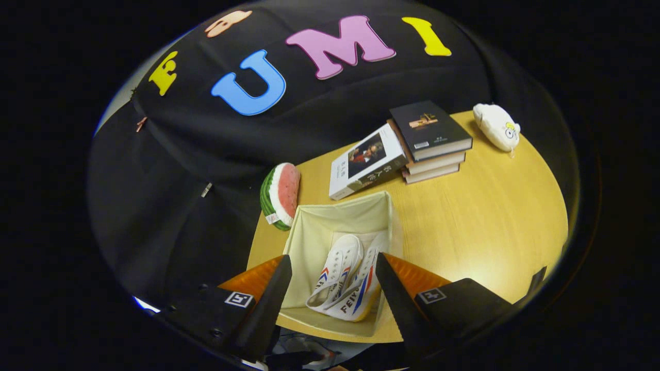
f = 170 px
Question: How far back from the lens is the watermelon-slice plush?
Answer: About 22 inches

Question: Find a white book. Give the pixel, then the depth in inches.
Answer: (367, 167), 18 inches

Question: I need to know if the open cream fabric storage box is closer than 28 inches to the camera.
Answer: Yes

Question: which one closer to camera, the spot at pixel (357, 191) or the spot at pixel (315, 275)?
Answer: The spot at pixel (315, 275)

